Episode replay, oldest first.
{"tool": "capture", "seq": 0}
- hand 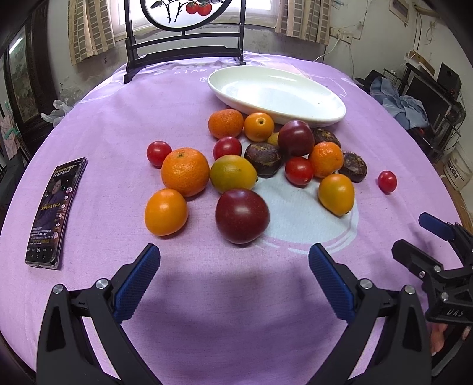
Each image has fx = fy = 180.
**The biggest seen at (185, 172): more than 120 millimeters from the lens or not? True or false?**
True

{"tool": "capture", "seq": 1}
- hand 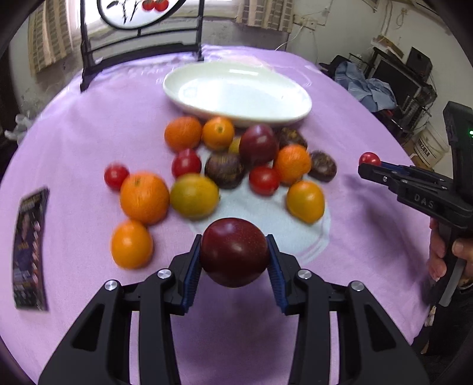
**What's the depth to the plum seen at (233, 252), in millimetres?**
93 millimeters

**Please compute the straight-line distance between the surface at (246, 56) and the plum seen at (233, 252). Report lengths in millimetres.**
573 millimeters

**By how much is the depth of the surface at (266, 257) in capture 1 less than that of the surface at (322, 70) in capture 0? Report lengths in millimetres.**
382 millimeters

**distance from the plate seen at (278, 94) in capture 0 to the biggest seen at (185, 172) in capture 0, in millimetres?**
276 millimeters

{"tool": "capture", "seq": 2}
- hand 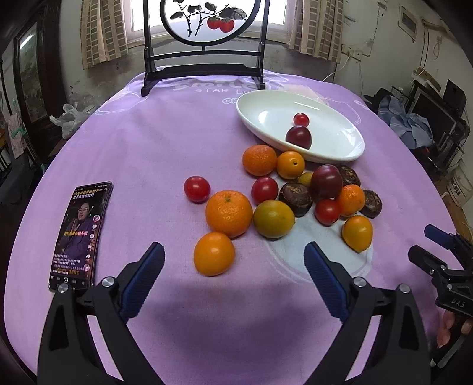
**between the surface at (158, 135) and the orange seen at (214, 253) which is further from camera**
The surface at (158, 135)

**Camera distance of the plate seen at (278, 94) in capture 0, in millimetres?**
312 millimeters

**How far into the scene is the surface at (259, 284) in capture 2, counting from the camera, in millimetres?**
151 millimeters

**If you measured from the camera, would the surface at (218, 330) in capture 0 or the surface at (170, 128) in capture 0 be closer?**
The surface at (218, 330) in capture 0

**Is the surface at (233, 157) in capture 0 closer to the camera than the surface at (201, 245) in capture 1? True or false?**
False

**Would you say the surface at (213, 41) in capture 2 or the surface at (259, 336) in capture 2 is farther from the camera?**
The surface at (213, 41) in capture 2

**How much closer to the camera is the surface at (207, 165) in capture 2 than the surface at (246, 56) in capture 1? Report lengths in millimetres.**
195 millimeters

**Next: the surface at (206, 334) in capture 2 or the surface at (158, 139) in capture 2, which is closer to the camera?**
The surface at (206, 334) in capture 2

